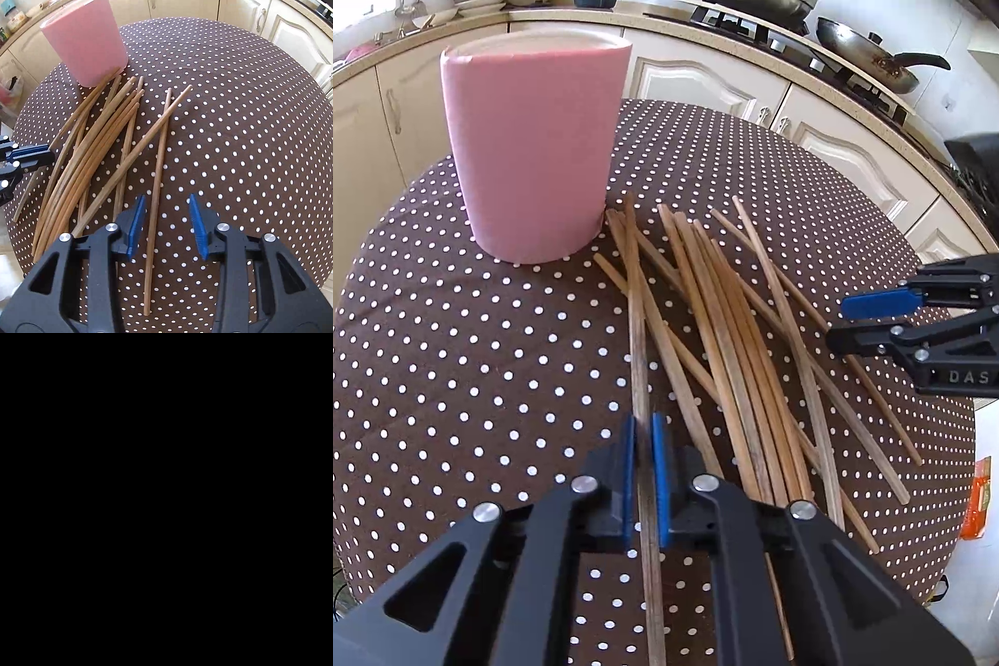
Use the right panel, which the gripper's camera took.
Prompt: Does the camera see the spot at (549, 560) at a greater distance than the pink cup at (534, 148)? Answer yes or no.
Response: No.

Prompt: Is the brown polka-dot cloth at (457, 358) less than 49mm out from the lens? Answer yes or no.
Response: No.

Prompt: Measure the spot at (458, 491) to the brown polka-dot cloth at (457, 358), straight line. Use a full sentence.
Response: The real-world distance between the spot at (458, 491) and the brown polka-dot cloth at (457, 358) is approximately 59mm.

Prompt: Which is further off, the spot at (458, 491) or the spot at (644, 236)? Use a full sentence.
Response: Between the spot at (458, 491) and the spot at (644, 236), the one lying at greater depth is the spot at (644, 236).

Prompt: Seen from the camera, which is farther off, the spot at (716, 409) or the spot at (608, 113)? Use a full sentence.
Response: Seen from the camera, of the spot at (716, 409) and the spot at (608, 113) the further one is the spot at (716, 409).

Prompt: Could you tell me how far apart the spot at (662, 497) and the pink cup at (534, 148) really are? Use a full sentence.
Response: The direct distance between the spot at (662, 497) and the pink cup at (534, 148) works out to 122mm.

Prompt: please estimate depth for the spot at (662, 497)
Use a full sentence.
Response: From where the picture was taken, the spot at (662, 497) is about 76mm away.

